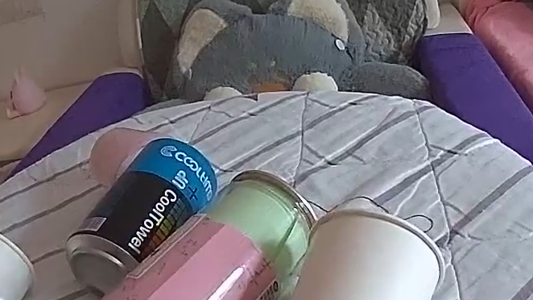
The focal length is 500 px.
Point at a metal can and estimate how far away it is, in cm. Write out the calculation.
Location: (166, 182)
Edge pixels: (75, 276), (199, 151)
Size in pixels = sqrt((199 - 75)^2 + (276 - 151)^2) = 176 px
Actual size: about 12.2 cm
Depth = focal length * actual size / size in pixels = 500 * 12.2 / 176 = 34.7 cm
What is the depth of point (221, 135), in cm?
47.5
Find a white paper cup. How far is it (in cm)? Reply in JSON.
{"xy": [372, 273], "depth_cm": 20.6}
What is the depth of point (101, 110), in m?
1.006
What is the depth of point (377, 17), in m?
0.999
